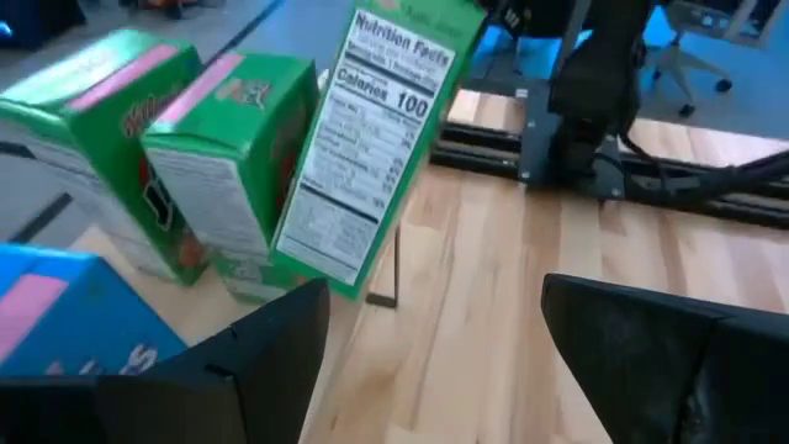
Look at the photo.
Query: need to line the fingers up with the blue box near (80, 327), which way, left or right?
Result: Left.
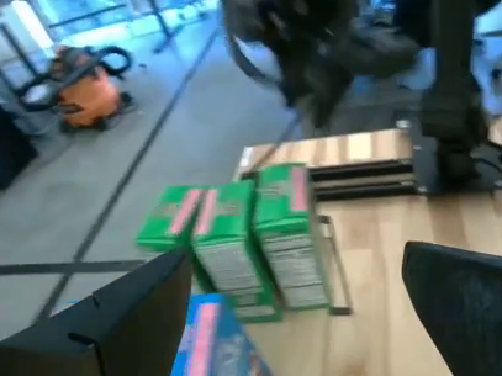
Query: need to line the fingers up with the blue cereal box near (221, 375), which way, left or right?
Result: Left.
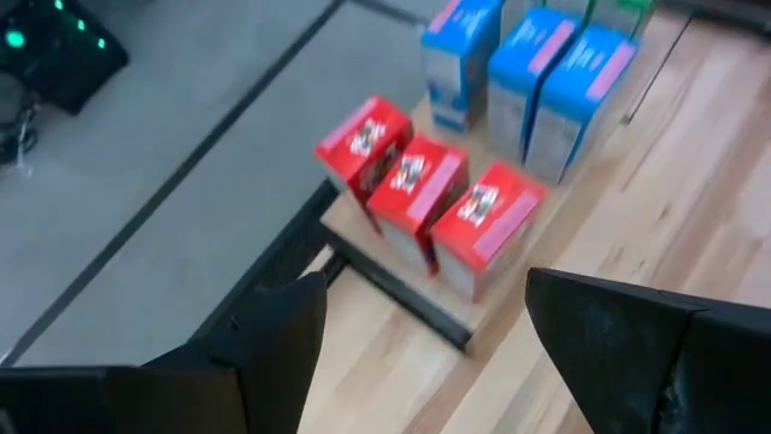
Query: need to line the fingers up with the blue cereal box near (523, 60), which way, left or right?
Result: Right.
